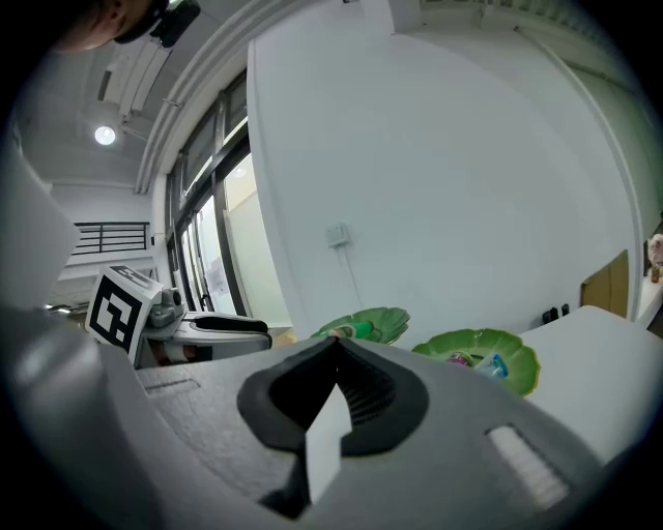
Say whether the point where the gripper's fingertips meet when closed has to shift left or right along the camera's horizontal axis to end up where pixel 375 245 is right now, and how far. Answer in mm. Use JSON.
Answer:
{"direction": "right", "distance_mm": 167}

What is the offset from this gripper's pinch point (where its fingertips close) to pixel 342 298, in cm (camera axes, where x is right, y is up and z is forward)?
(4.2, -11.0, 55.9)

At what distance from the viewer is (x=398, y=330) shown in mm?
197

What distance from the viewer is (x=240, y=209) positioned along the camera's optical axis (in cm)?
136.7

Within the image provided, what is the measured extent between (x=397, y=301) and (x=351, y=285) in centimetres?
19.5

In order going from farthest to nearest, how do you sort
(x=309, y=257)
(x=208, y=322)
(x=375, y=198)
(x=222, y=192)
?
(x=222, y=192) > (x=309, y=257) > (x=375, y=198) > (x=208, y=322)

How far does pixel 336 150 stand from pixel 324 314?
749 mm

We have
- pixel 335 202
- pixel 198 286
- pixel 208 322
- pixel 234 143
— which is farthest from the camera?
pixel 198 286

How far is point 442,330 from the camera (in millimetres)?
506

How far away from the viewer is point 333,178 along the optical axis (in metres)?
0.633

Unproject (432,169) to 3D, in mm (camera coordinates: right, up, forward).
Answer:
(368, 344, 479)

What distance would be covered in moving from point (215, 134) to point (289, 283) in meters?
2.359

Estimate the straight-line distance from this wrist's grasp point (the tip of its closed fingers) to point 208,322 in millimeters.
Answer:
165

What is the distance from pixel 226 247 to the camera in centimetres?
143.4

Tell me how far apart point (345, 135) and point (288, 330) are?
138.6cm

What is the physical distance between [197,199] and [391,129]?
2.434 m

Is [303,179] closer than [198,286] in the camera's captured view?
Yes

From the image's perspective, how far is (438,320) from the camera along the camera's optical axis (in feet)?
1.679

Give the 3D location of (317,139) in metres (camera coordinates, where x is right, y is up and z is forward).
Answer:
(-0.081, 0.590, 0.642)

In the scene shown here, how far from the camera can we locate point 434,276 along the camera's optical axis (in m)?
0.514

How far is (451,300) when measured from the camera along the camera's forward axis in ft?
1.615

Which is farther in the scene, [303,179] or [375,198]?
[303,179]

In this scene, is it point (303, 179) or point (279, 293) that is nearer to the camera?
point (303, 179)

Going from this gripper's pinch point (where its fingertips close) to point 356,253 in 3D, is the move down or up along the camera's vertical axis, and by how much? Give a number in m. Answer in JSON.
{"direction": "up", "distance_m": 0.085}

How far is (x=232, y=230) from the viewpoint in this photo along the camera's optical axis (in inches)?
56.88

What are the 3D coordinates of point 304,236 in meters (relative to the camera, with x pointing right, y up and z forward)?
(-0.139, 0.114, 0.710)

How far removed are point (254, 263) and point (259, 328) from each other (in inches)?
51.21
